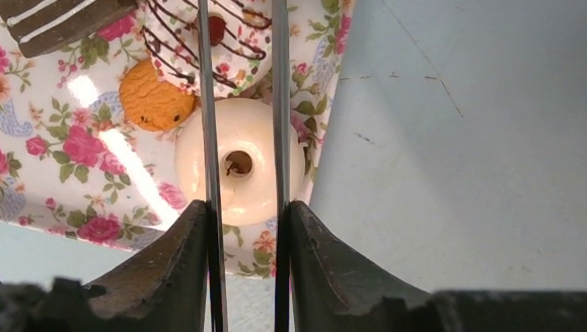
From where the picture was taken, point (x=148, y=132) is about 9.9 inches away.
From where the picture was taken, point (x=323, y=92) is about 9.2 inches away.
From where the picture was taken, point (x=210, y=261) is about 5.0 inches away.
